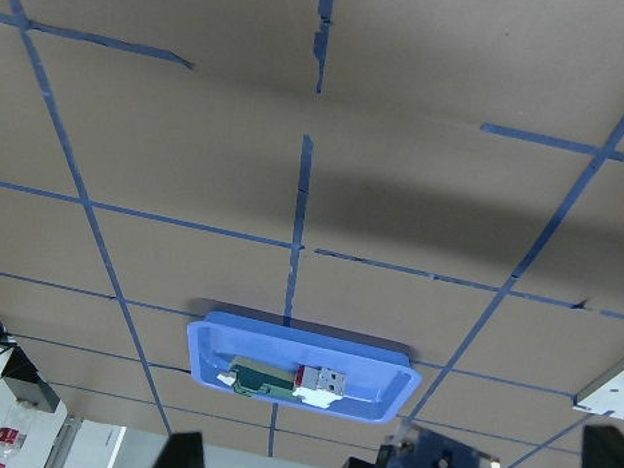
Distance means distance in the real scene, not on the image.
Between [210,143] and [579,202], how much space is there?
0.341 meters

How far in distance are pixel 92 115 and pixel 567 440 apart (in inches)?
35.68

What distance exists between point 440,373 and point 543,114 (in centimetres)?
53.1

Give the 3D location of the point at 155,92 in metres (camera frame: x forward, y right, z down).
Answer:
(0.539, -0.134, -0.121)

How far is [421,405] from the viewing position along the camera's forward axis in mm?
1031

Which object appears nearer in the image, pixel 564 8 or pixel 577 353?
pixel 564 8

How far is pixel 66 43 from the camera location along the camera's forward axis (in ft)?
1.680

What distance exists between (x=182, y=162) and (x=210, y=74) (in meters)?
0.128

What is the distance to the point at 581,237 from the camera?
58.8cm

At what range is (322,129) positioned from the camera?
0.536 metres

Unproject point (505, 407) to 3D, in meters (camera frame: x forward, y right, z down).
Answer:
(0.970, 0.304, 0.272)

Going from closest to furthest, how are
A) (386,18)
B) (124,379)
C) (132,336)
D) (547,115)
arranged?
(386,18)
(547,115)
(132,336)
(124,379)

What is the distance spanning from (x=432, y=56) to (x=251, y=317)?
517 mm

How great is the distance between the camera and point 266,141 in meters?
0.563

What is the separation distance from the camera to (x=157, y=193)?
0.665m

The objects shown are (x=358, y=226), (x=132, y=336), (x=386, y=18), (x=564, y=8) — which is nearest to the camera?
(x=564, y=8)

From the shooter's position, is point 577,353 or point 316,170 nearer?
point 316,170

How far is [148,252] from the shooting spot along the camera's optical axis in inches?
30.56

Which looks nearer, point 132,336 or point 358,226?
point 358,226

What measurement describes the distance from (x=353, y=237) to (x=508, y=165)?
195 millimetres

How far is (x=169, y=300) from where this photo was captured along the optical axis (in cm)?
87.9

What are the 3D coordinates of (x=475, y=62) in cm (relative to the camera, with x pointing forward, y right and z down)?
(44.7, 11.9, -12.6)

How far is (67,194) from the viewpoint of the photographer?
2.300 ft
